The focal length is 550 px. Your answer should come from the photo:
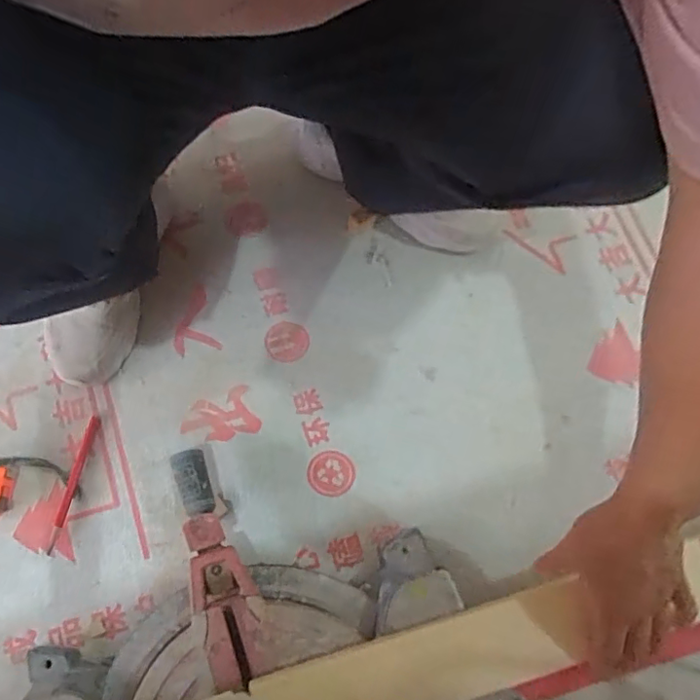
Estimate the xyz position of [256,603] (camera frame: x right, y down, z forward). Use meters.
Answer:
(-0.090, 0.244, 0.484)

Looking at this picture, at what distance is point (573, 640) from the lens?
47.6 cm

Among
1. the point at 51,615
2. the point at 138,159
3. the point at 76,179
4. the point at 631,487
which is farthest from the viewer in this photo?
the point at 51,615

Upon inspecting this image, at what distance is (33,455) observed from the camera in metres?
0.565

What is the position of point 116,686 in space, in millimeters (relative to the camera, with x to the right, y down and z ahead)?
(-224, 324, 446)

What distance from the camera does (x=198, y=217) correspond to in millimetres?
718

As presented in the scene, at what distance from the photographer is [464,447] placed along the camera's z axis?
0.652 metres

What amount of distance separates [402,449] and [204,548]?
0.840 ft

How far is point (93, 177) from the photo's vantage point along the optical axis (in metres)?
0.327

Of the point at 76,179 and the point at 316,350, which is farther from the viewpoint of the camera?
the point at 316,350

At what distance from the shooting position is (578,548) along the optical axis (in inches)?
18.61

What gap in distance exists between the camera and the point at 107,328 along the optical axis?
1.962ft

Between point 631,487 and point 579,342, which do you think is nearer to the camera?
point 631,487

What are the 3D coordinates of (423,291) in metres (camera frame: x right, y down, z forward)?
(0.079, -0.061, 0.720)

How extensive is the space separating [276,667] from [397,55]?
0.495 m

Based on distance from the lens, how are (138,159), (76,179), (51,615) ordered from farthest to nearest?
(51,615), (138,159), (76,179)

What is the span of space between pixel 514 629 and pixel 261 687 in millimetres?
233

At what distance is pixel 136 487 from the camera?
0.571 metres

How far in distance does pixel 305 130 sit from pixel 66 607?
62.7 centimetres

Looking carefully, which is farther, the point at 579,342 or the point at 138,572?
the point at 579,342

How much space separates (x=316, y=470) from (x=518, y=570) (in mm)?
243

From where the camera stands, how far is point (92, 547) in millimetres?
532

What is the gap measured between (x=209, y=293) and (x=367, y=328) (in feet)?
0.652
